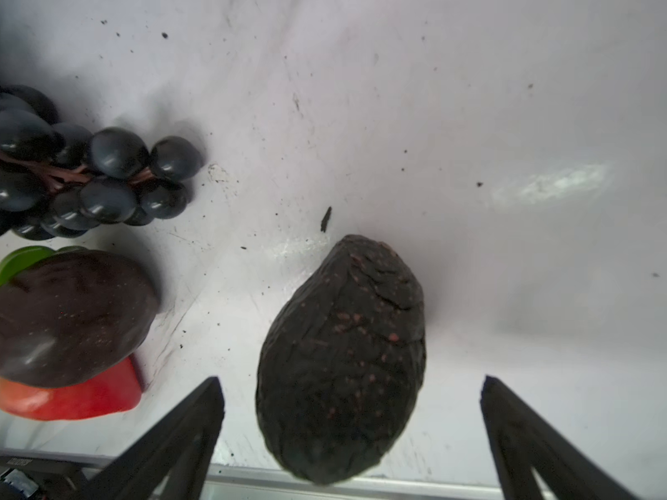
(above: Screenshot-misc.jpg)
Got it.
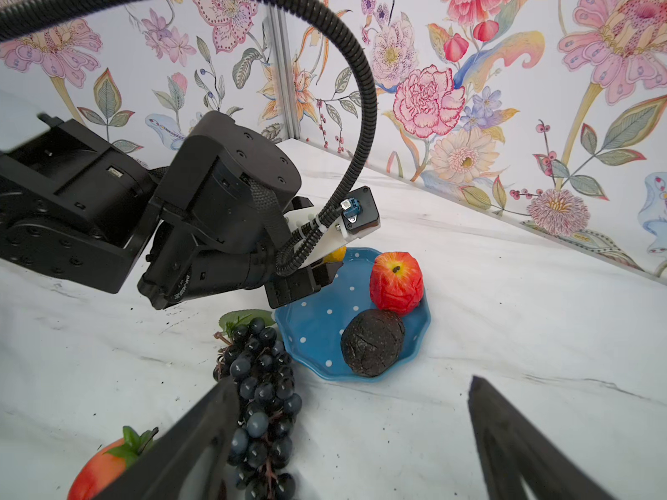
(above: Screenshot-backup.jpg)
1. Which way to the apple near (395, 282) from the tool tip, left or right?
right
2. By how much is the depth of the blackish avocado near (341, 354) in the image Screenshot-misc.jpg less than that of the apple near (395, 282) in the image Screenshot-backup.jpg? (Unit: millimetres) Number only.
244
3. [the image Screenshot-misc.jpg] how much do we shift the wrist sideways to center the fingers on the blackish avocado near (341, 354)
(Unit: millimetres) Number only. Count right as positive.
-4
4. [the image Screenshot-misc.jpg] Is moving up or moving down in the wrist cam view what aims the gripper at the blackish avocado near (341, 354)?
up
